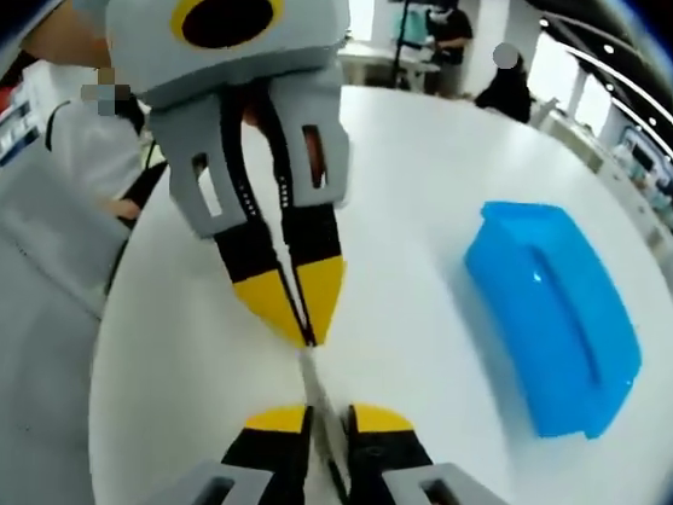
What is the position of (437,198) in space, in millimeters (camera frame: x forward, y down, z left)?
(246, -57, -104)

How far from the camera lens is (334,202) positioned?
0.340ft

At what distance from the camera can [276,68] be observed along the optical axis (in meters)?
0.074

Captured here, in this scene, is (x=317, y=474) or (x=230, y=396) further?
(x=230, y=396)

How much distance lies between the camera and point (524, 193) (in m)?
0.285

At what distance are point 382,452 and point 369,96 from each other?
23.64 inches

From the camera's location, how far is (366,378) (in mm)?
131

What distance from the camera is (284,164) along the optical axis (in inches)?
3.85

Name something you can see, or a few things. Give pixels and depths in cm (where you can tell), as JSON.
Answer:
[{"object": "container", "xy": [560, 315]}, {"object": "tweezers", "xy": [314, 396], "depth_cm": 12.3}]

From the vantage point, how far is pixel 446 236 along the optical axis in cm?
21.1

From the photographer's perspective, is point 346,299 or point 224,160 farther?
point 346,299

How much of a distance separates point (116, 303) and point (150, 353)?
6.2cm

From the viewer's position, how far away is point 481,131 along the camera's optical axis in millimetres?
433

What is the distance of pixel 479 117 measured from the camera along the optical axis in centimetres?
50.8

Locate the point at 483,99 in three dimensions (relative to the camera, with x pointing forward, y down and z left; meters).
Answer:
(1.298, -1.063, -0.995)

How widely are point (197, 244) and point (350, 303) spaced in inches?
5.22

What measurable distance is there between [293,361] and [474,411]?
0.382 ft

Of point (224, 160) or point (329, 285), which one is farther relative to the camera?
point (329, 285)
